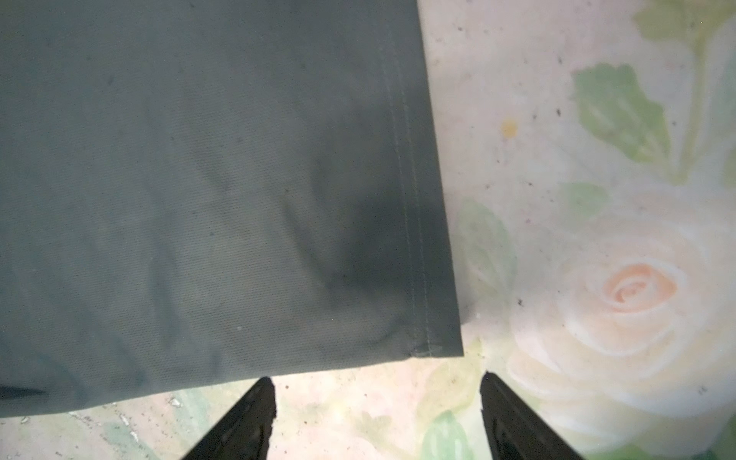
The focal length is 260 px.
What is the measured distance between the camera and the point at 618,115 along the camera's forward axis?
0.371 feet

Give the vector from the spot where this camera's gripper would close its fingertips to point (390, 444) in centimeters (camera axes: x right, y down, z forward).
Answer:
(1.1, 6.1, 5.5)

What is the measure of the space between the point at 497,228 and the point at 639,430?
0.414ft

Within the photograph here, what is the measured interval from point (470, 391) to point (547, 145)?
122 millimetres

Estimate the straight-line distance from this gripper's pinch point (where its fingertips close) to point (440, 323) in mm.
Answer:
55

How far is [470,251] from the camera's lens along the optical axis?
5.04 inches

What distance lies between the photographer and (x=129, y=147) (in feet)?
0.436

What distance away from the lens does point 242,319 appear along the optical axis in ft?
0.472

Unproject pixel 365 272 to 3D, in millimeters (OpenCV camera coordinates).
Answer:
(-4, 17, 134)

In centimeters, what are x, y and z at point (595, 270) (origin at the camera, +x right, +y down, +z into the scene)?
(10.7, 1.4, 12.4)

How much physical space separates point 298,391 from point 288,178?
112mm

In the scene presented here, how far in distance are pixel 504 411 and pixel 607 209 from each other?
103 millimetres

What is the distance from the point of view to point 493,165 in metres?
0.121

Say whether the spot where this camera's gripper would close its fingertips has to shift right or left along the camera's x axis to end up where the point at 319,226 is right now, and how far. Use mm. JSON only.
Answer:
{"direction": "left", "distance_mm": 26}

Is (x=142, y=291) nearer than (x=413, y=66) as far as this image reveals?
No

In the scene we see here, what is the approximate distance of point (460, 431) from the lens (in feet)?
0.471

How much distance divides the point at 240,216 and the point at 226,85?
2.33 inches

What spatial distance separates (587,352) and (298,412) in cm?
15.9

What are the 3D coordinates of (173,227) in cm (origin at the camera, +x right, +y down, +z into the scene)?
(-10.7, -0.6, 13.8)

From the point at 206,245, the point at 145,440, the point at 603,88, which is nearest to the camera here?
the point at 603,88

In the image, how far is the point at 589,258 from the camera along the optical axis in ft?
0.405

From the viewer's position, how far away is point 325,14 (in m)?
0.116

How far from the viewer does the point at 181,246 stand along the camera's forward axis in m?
0.139

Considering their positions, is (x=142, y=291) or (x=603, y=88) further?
(x=142, y=291)

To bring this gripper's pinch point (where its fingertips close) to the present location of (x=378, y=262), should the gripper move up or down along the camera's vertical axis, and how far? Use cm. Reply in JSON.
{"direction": "up", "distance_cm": 3.9}

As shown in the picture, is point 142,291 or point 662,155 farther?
point 142,291

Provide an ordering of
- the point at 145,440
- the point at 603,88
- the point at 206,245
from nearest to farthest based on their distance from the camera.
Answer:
1. the point at 603,88
2. the point at 206,245
3. the point at 145,440
